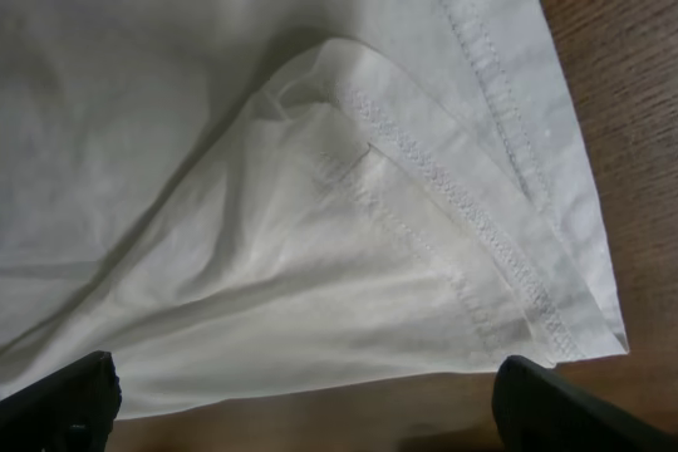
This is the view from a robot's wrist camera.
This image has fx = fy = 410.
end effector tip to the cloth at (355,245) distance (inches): 3.2
